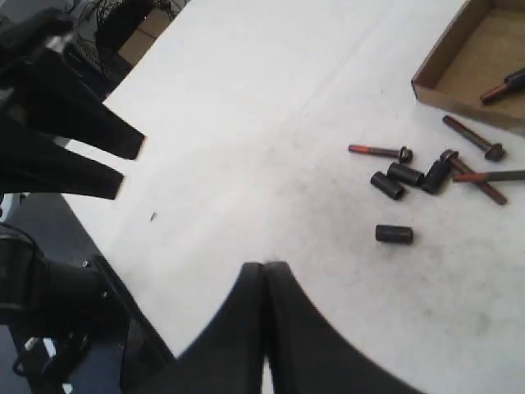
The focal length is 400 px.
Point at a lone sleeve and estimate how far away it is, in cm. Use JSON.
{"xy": [394, 234], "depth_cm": 40.4}
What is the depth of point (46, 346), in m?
0.565
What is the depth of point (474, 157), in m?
0.415
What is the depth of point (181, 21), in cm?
78.8
